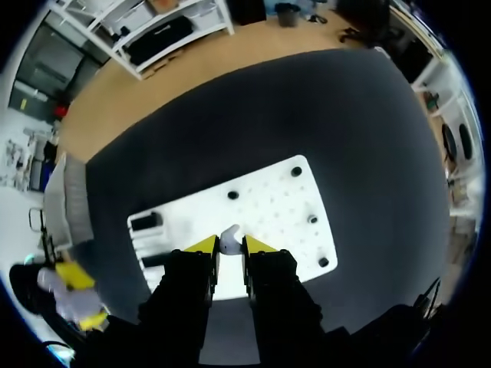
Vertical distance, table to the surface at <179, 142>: 0 inches.
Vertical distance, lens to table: 8 inches.
